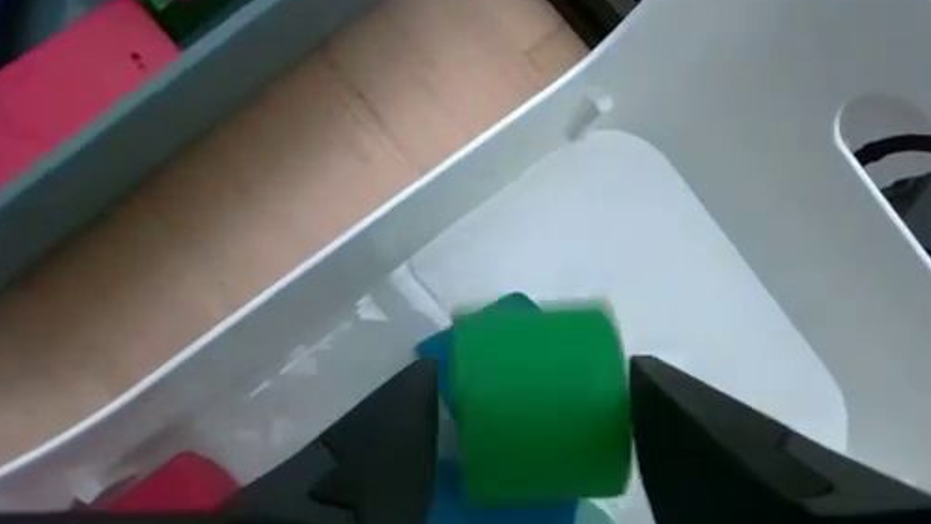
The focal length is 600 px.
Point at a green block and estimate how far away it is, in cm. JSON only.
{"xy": [540, 390], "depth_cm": 9.5}
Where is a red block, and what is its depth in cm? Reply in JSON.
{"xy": [43, 97], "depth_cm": 12.9}
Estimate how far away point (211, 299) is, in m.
0.15
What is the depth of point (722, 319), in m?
0.17
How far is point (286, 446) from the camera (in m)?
0.14
